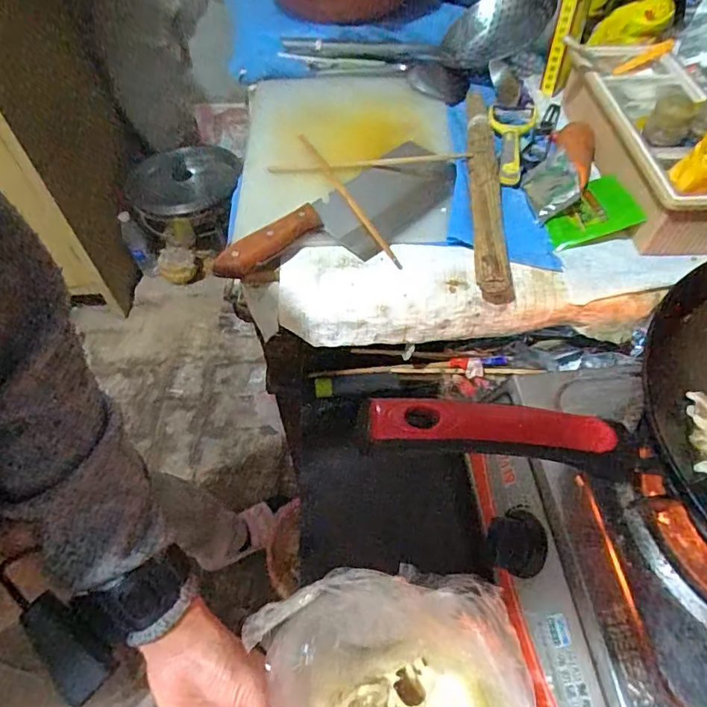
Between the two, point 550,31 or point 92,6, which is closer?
point 550,31

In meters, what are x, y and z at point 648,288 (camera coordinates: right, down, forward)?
(0.294, -0.065, 0.503)

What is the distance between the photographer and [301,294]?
0.51 metres

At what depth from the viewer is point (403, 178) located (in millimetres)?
591

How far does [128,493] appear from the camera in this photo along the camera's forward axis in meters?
0.34

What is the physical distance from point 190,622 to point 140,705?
0.67 metres

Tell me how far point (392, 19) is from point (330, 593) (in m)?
0.77

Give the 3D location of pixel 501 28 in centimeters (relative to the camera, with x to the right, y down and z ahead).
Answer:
(21.0, -46.0, 71.6)

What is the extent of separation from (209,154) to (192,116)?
13.8 cm

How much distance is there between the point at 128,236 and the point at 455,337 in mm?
1521

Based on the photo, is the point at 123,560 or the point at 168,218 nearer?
the point at 123,560

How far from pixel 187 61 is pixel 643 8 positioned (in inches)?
56.27

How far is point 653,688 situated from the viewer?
0.33m

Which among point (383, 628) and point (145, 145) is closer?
point (383, 628)

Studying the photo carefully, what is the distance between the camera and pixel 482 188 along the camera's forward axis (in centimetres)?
53.9

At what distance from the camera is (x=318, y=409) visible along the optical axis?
60.3 centimetres

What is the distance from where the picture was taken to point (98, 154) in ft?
5.63

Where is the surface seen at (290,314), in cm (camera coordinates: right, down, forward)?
(-6.3, -3.9, 50.9)

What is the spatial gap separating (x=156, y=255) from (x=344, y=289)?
1386mm

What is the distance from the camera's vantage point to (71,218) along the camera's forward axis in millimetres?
1733

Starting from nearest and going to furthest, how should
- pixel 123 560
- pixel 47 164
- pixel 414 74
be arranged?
pixel 123 560 → pixel 414 74 → pixel 47 164

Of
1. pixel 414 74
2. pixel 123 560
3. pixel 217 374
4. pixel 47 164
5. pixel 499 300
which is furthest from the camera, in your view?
pixel 47 164

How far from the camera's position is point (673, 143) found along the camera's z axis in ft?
1.71
